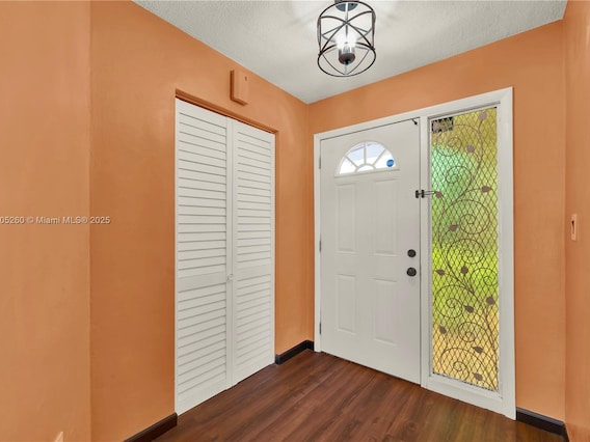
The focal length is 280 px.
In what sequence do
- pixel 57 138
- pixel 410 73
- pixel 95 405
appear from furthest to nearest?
1. pixel 410 73
2. pixel 95 405
3. pixel 57 138

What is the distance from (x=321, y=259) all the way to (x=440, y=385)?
1.38m

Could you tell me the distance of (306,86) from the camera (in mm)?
2560

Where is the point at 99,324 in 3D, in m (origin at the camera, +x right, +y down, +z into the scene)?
(-1.00, 0.53, 1.51)

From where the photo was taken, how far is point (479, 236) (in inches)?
75.8

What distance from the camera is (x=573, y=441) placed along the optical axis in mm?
1387

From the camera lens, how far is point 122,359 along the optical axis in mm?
1601

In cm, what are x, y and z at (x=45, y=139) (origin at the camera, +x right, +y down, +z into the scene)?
(-98, -32, 117)

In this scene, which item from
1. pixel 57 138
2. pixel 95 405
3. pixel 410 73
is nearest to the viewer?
pixel 57 138

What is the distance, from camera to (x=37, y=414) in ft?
3.68

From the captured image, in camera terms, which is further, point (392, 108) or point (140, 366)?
point (392, 108)

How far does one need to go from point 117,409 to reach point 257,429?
0.79 m

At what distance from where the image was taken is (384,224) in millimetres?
2352

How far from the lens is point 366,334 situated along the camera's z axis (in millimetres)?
2458

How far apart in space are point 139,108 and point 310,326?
2320 mm

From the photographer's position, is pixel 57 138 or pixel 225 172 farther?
pixel 225 172

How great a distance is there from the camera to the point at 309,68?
89.7 inches

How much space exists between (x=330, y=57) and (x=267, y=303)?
207 cm

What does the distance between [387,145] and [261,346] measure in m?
2.03

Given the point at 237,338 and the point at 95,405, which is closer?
the point at 95,405

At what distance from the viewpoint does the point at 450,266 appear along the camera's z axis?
6.70ft

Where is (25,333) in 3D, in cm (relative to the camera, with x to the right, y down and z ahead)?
(-96, 40, 107)

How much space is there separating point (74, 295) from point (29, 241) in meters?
0.39
